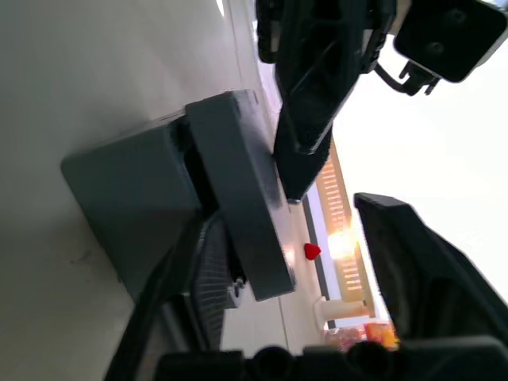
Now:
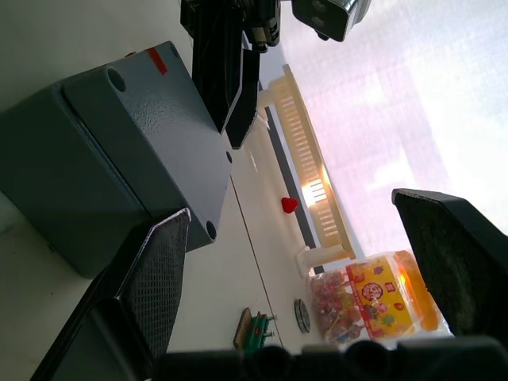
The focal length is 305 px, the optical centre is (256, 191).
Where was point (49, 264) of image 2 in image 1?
[114, 296]
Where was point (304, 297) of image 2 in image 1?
hidden
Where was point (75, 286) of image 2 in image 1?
hidden
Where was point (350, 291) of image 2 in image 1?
hidden
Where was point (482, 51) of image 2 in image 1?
out of view
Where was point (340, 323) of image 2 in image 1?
out of view
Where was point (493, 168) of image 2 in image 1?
out of view
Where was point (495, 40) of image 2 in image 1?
out of view
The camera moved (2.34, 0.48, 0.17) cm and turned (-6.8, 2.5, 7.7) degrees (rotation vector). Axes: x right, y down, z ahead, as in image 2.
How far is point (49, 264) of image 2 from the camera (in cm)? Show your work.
Match in image 1: (114, 296)
Lens distortion: small
With the camera's turn undone = (114, 296) rotated by (6.8, -2.5, -7.7) degrees = (116, 277)
Shift in x = 116 − 49 = 67 px
Pixels from centre = 116 − 256 = -140 px
Depth = (focal length × move right − pixels from centre × move ahead) / shift = (305 × 2.34 − (-140) × 0.17) / 67 = (713.7 − (-23.8)) / 67 = 737.5 / 67 = 11.0 cm
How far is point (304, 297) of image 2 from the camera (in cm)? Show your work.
Match in image 1: hidden, so can't triangulate
Depth by eye ≈ 45.7 cm
